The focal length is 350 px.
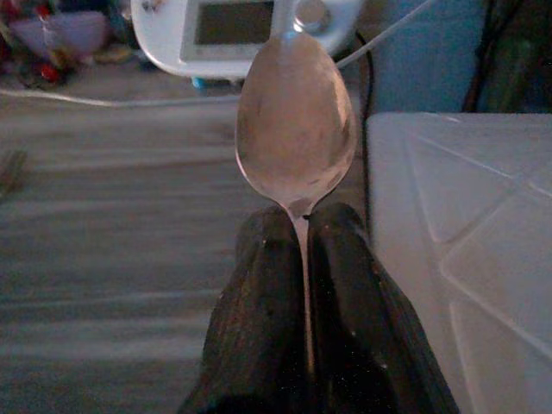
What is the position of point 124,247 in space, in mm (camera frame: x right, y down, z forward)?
(-104, 32, 241)

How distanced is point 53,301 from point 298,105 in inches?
7.48

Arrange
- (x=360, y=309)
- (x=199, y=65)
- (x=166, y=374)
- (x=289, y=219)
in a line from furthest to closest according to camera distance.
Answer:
(x=199, y=65), (x=166, y=374), (x=289, y=219), (x=360, y=309)

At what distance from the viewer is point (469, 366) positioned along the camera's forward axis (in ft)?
0.497

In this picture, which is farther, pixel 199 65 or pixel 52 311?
pixel 199 65

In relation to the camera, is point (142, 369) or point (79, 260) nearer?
point (142, 369)

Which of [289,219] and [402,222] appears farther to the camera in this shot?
[402,222]

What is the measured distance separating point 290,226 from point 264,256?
0.015 m

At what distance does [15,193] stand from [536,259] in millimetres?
381

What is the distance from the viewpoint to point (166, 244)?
9.48 inches

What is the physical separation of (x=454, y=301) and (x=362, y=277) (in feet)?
0.472

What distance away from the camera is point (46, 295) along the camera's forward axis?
21.3 centimetres

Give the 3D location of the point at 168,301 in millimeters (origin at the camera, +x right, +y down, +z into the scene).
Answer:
(-61, 57, 200)

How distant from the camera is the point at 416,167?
0.299 meters

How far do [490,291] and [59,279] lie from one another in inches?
10.04

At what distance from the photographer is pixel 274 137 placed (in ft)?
0.405

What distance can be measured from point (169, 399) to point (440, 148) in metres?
0.296

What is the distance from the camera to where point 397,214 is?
0.249m

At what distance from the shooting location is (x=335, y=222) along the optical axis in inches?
3.21

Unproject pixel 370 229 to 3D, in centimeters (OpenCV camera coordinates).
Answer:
(6.5, 1.9, 23.9)

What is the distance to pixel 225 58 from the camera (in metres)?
0.367

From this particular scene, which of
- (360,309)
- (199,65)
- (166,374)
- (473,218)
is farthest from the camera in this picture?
(199,65)

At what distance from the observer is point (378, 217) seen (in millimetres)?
249
